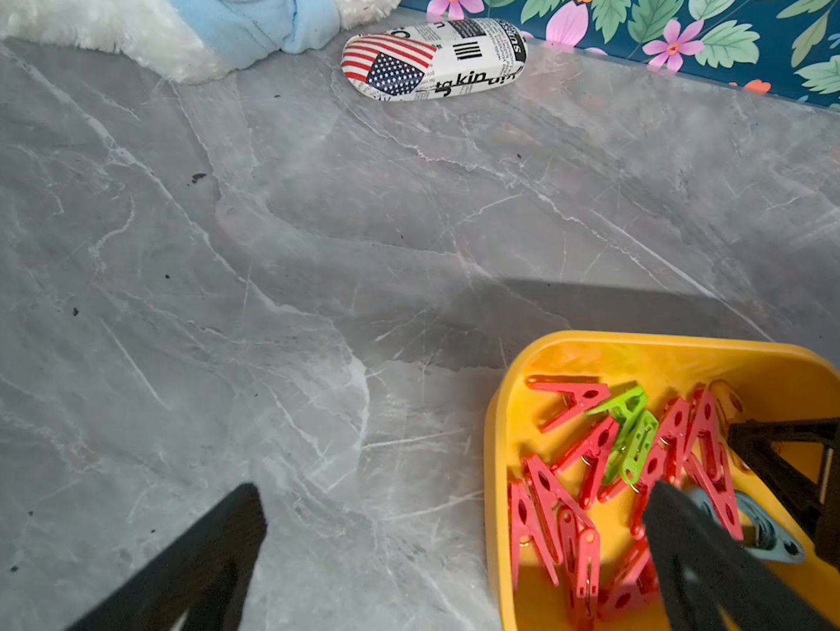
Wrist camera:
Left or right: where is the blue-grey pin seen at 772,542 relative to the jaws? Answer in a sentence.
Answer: The lateral correction needed for the blue-grey pin seen at 772,542 is to the right.
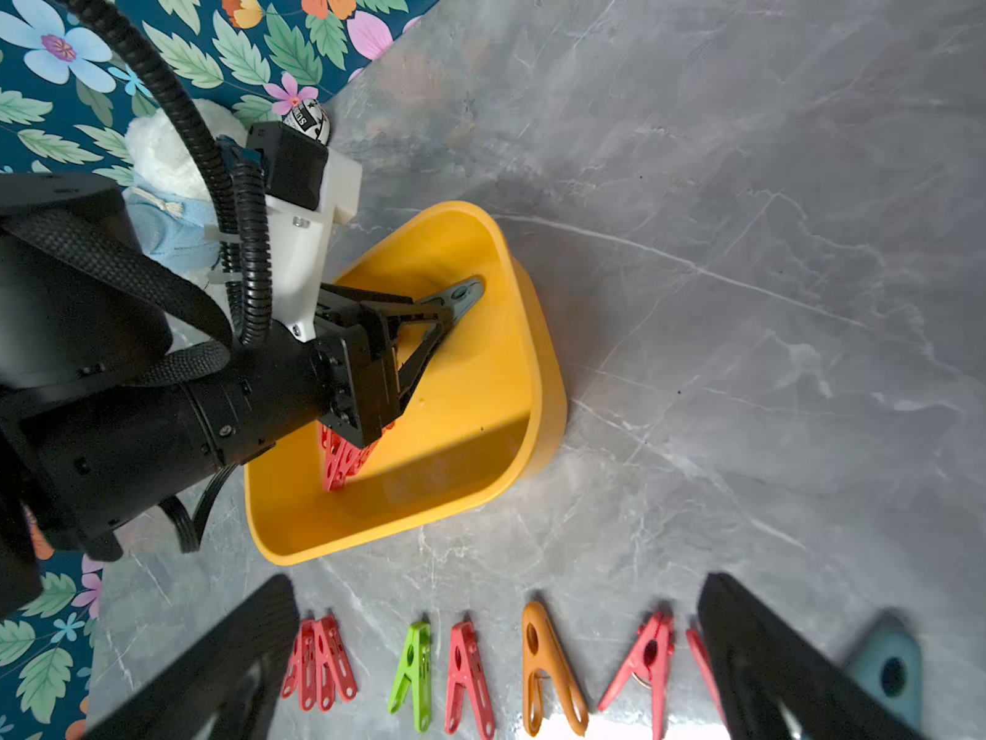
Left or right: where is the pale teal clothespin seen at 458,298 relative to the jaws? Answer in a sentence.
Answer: The lateral correction needed for the pale teal clothespin seen at 458,298 is to the left.
